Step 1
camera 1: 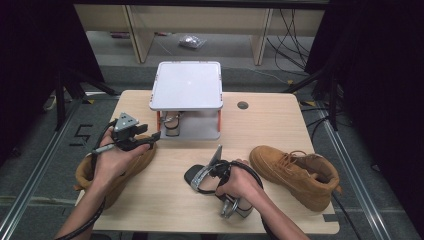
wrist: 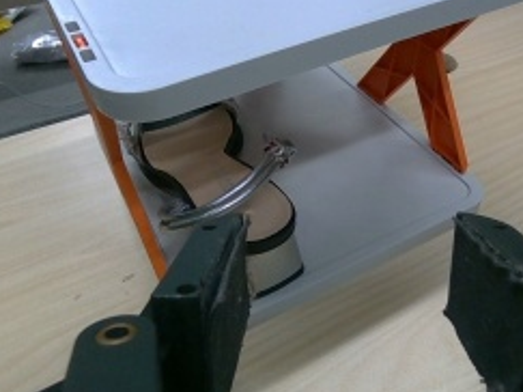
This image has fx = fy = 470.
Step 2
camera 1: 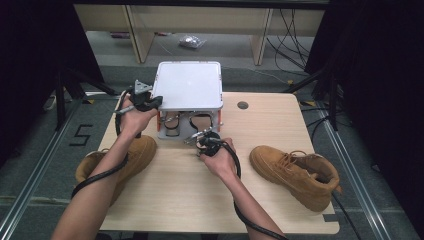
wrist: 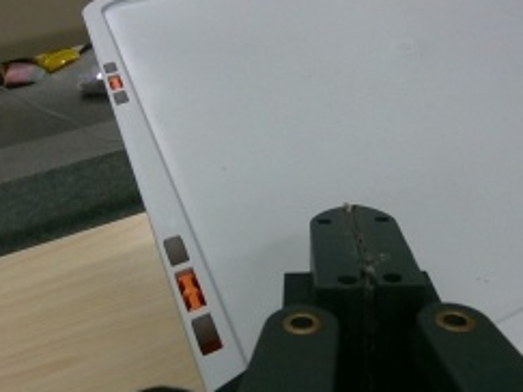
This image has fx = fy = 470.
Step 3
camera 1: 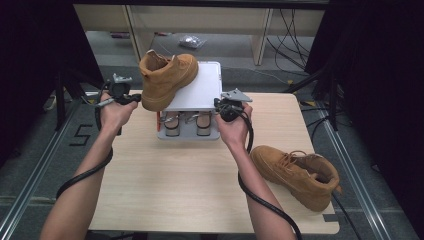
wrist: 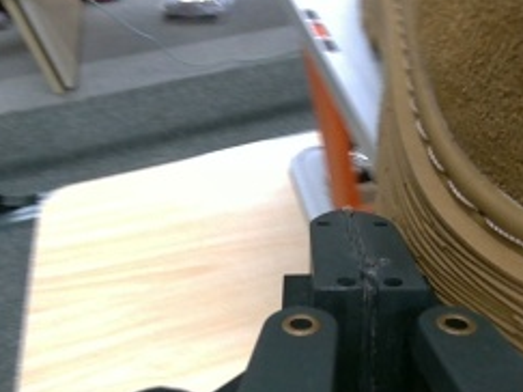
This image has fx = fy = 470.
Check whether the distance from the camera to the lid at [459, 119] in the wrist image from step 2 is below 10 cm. No
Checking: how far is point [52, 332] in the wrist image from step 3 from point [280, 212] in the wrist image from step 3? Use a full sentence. The distance of point [52, 332] in the wrist image from step 3 from point [280, 212] in the wrist image from step 3 is about 17.8 cm.
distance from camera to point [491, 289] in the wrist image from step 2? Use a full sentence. The camera sees point [491, 289] in the wrist image from step 2 at a depth of 8.8 cm.
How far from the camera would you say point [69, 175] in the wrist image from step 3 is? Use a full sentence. In camera coordinates, point [69, 175] in the wrist image from step 3 has a depth of 137.5 cm.
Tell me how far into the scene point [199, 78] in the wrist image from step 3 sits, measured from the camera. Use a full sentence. The estimated depth of point [199, 78] in the wrist image from step 3 from the camera is 162.1 cm.
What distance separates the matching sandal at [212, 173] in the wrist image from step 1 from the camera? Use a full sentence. In camera coordinates, the matching sandal at [212, 173] in the wrist image from step 1 has a depth of 31.8 cm.
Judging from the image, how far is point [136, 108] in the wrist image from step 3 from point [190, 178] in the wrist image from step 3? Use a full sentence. A string stretched from point [136, 108] in the wrist image from step 3 to point [190, 178] in the wrist image from step 3 would measure 122.0 cm.
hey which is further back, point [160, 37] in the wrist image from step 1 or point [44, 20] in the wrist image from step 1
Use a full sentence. Of point [160, 37] in the wrist image from step 1 and point [44, 20] in the wrist image from step 1, the one farther from the camera is point [44, 20] in the wrist image from step 1.
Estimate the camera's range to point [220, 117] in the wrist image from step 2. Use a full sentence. In camera coordinates, point [220, 117] in the wrist image from step 2 has a depth of 17.1 cm.
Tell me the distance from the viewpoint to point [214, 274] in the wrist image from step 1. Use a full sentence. The depth of point [214, 274] in the wrist image from step 1 is 8.2 cm.
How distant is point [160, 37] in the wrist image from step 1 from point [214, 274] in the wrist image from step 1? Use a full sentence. A string stretched from point [214, 274] in the wrist image from step 1 to point [160, 37] in the wrist image from step 1 would measure 13.8 cm.
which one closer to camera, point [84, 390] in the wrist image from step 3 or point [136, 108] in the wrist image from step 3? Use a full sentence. Comparing point [84, 390] in the wrist image from step 3 with point [136, 108] in the wrist image from step 3, the nearer to the camera is point [84, 390] in the wrist image from step 3.
